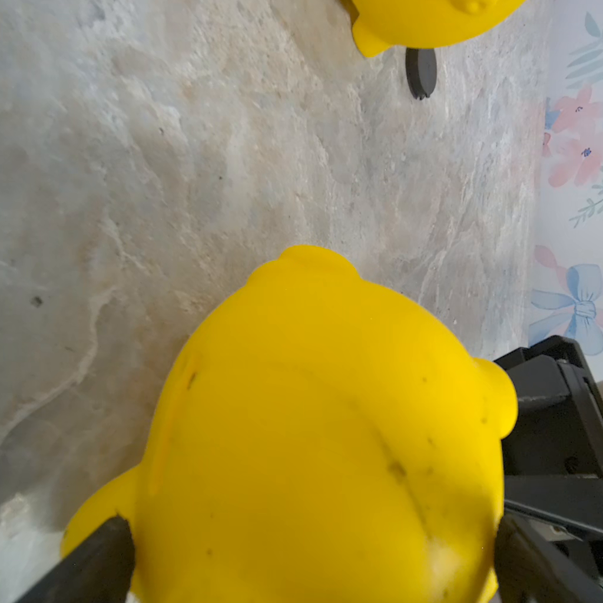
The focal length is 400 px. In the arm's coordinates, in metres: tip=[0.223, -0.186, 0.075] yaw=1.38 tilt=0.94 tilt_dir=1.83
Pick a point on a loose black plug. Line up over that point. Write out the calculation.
Loose black plug: at (421, 73)
Spot straight below the gripper: (315, 531)
Offset right in the picture ≈ 0.180 m
Offset up in the picture ≈ 0.171 m
Picture right, in the arm's axes = (cos(yaw), sin(yaw)) = (cos(1.38), sin(1.38)) = (0.190, 0.982)
Picture up, in the arm's axes = (-sin(yaw), cos(yaw)) = (-0.982, 0.190)
Move = offset right · picture right + offset up · picture up = 0.180 · (0.190, 0.982) + 0.171 · (-0.982, 0.190) = (-0.134, 0.209) m
Target = tip + move = (0.223, -0.186) + (-0.134, 0.209) = (0.089, 0.023) m
Distance to move = √((-0.134)² + 0.209²) = 0.248 m
Lined up to begin with (within 0.02 m)? 0.248 ≥ 0.02, so no
